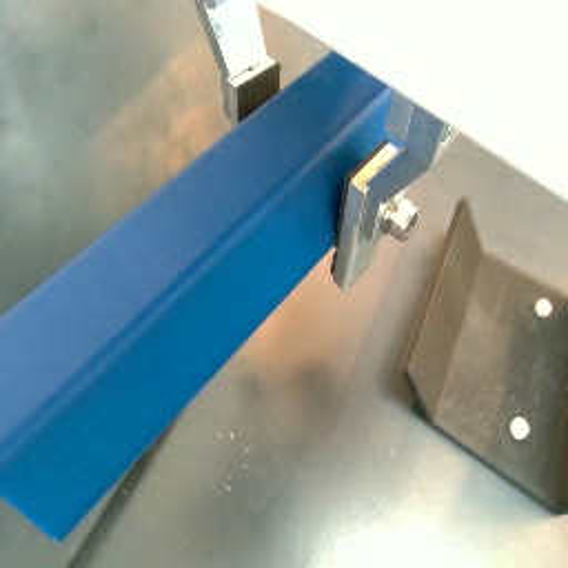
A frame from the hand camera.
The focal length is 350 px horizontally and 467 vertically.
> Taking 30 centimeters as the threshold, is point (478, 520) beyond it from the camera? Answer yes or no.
No
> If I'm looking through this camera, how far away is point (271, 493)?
21.0 centimeters
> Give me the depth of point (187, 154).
24.3 centimeters
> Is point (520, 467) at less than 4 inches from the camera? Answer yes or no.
No
